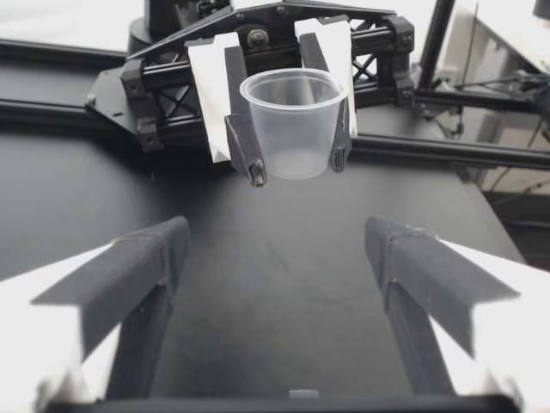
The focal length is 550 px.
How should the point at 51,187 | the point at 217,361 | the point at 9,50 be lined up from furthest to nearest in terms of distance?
the point at 9,50 > the point at 51,187 > the point at 217,361

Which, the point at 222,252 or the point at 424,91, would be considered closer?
the point at 222,252

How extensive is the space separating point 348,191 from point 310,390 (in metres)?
0.192

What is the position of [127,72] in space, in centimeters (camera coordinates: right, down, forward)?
(-8.1, -6.5, 27.1)

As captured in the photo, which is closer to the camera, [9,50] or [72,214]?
[72,214]

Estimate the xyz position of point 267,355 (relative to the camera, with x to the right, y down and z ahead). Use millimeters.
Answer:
(-13, 80, 288)

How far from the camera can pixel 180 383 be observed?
267 mm

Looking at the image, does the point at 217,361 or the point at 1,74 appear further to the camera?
the point at 1,74

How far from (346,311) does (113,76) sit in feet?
1.000

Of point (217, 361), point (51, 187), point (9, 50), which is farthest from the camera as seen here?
point (9, 50)

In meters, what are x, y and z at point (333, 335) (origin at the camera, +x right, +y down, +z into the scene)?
(0.023, 0.074, 0.305)

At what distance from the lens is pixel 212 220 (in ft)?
1.240

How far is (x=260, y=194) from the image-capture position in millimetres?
412

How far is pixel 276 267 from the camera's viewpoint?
34.7cm

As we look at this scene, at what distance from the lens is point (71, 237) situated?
1.132 feet

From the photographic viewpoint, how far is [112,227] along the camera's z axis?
0.359 metres

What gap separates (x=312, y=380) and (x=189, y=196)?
0.175 metres

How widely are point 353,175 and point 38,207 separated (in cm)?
23.8

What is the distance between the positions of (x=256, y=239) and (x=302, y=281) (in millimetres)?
48

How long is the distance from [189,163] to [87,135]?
0.302 feet

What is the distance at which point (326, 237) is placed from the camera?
0.380 m

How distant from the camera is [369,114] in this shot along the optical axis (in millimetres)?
554

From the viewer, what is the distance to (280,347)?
0.294 m
